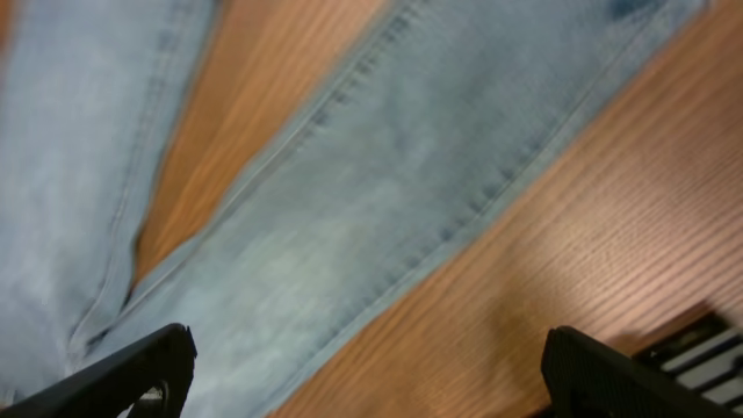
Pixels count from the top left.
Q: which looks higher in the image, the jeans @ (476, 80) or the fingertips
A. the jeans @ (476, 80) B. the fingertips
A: A
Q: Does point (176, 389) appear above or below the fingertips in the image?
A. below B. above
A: A
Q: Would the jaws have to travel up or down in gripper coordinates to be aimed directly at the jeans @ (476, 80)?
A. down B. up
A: B
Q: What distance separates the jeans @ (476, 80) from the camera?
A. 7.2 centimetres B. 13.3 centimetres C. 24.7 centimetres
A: C
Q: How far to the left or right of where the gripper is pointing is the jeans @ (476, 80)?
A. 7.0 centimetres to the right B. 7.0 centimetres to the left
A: A
